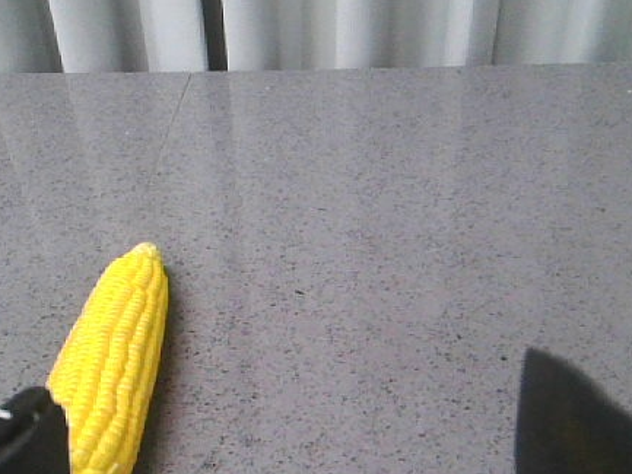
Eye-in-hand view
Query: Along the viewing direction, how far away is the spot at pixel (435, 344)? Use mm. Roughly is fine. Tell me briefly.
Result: Looks like 410 millimeters.
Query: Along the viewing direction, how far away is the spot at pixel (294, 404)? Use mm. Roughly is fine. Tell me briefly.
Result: Looks like 374 millimeters.
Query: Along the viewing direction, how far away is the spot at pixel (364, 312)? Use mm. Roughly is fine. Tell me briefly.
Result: Looks like 432 millimeters.
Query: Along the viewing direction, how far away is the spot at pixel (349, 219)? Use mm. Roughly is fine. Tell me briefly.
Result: Looks like 515 millimeters.
